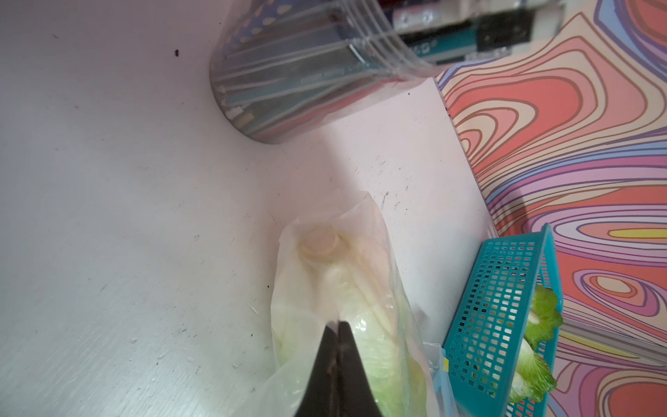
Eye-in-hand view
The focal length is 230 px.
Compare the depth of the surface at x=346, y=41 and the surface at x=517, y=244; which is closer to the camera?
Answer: Checking the surface at x=346, y=41 against the surface at x=517, y=244, the one with less depth is the surface at x=346, y=41.
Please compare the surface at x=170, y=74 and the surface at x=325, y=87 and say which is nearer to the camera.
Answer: Between the surface at x=170, y=74 and the surface at x=325, y=87, the one closer to the camera is the surface at x=325, y=87.
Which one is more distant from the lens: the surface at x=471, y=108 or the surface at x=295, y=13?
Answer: Comparing the surface at x=471, y=108 with the surface at x=295, y=13, the object at greater depth is the surface at x=471, y=108.
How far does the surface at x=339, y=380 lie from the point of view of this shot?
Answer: In camera coordinates, the surface at x=339, y=380 has a depth of 6.6 centimeters.
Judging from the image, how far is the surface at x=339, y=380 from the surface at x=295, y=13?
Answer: The segment joining the surface at x=339, y=380 and the surface at x=295, y=13 has a length of 11.8 centimeters.
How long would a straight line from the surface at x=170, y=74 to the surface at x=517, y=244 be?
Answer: The distance separating the surface at x=170, y=74 and the surface at x=517, y=244 is roughly 54.7 centimeters.
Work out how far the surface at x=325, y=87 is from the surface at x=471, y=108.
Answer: The surface at x=471, y=108 lies at a distance from the surface at x=325, y=87 of about 39.5 centimeters.
